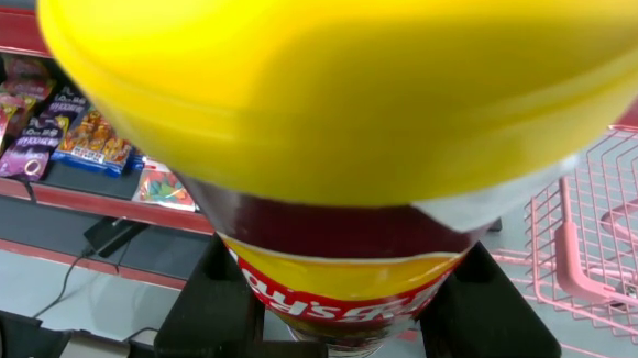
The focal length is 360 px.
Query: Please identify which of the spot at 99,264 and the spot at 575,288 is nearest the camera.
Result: The spot at 575,288, it seems.
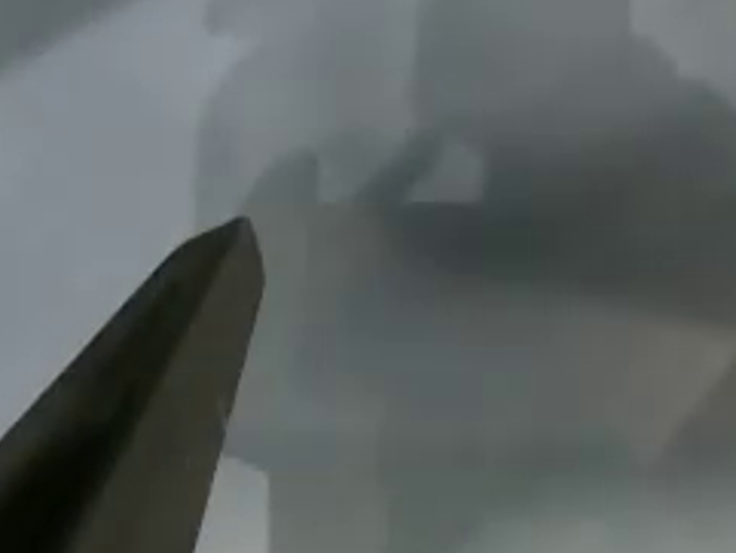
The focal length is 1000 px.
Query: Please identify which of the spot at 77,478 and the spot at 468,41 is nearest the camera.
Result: The spot at 77,478, it seems.
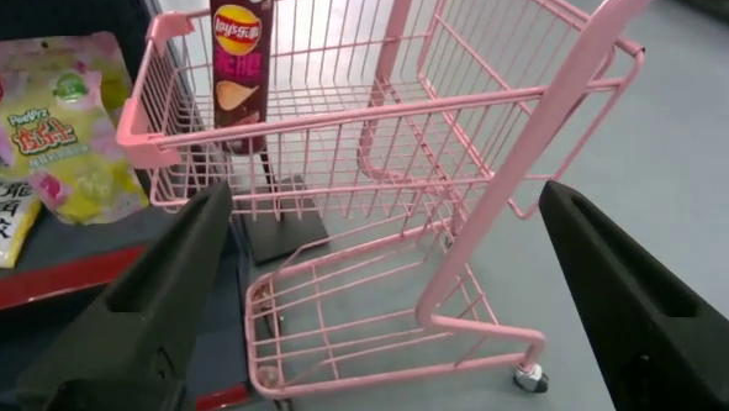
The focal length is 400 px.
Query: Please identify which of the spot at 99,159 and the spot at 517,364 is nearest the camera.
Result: The spot at 99,159, it seems.
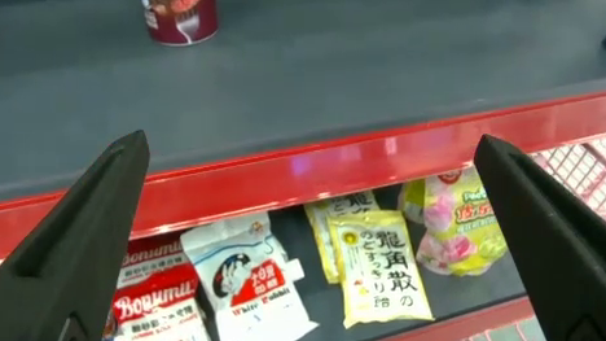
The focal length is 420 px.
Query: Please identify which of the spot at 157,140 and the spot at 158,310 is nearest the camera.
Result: The spot at 157,140, it seems.
